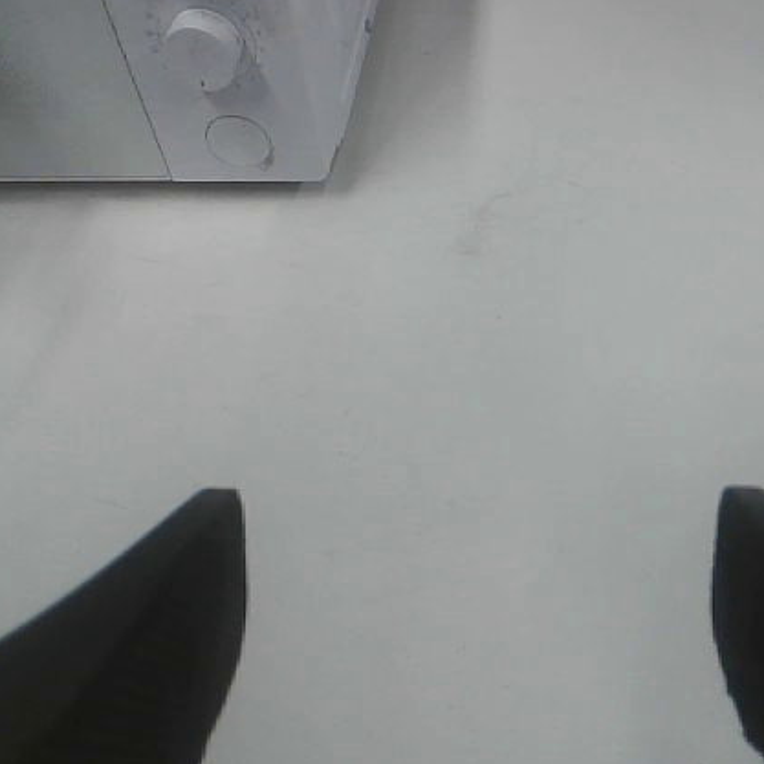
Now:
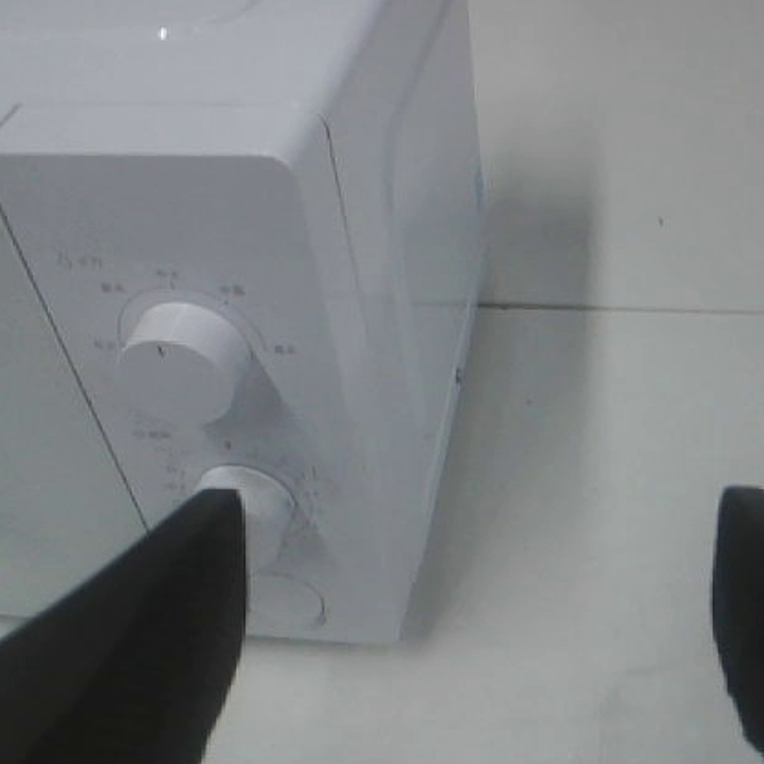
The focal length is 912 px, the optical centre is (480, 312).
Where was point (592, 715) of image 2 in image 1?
[469, 221]
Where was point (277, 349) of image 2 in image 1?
out of view
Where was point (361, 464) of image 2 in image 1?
[290, 3]
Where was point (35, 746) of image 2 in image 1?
on the gripper
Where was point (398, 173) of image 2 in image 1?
out of view
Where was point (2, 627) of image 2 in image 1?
[20, 200]
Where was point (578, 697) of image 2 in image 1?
[459, 212]
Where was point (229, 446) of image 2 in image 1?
out of view
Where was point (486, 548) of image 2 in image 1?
[393, 139]
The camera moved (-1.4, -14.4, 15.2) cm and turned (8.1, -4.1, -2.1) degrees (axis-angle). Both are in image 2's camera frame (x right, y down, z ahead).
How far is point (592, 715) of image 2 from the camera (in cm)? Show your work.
Match in image 1: (469, 221)
Lens distortion: small
Corrected for the turn = (469, 221) rotated by (-8.1, 4.1, 2.1) degrees = (535, 351)
Disparity in y = 351 - 715 = -364 px
Pixels from centre = 351 - 312 = 39 px
Depth = (focal length * move down - pixels from centre * move ahead) / disparity = (912 * (-14.4) - 39 * 15.2) / (-364) = (-13132.8 - 592.8) / (-364) = -13725.6 / (-364) = 37.7 cm
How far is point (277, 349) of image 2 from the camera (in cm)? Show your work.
Match in image 1: out of view, so can't triangulate
Depth ~ 29.6 cm
